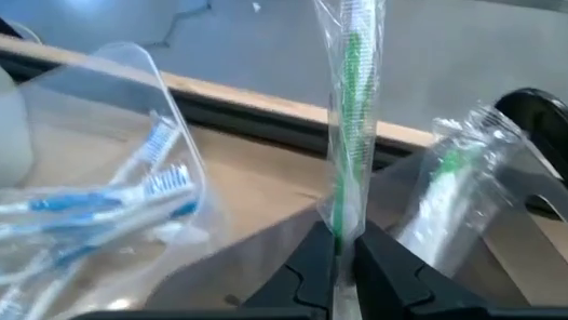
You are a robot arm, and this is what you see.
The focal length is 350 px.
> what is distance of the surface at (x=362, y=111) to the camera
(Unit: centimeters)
about 9.1cm
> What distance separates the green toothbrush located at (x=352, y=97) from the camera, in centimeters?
about 9.0cm
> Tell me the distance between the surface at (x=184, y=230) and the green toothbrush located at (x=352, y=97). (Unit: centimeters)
about 16.7cm
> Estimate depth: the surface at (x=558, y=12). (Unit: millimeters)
about 1342mm
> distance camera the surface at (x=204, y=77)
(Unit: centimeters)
about 146.6cm
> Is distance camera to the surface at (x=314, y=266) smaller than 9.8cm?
yes
